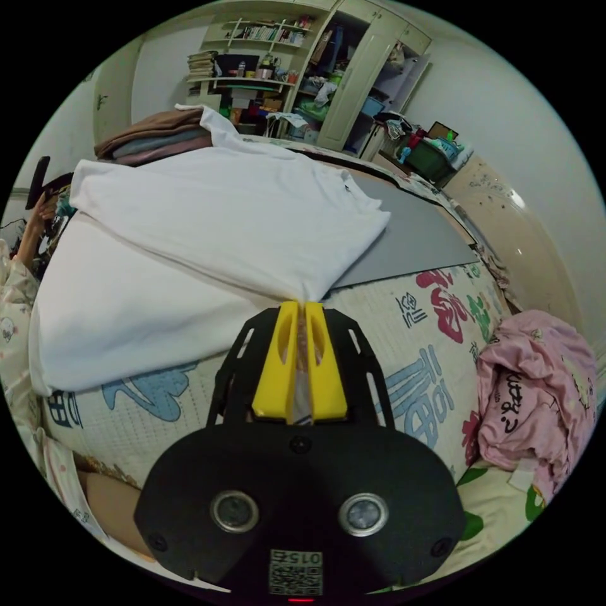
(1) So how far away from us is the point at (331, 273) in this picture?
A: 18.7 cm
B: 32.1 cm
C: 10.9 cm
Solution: B
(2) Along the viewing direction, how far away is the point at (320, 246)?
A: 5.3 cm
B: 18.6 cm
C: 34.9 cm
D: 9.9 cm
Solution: C
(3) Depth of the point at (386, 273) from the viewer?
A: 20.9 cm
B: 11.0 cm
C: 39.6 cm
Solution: C
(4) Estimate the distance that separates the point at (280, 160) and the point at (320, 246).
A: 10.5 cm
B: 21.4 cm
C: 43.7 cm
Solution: C
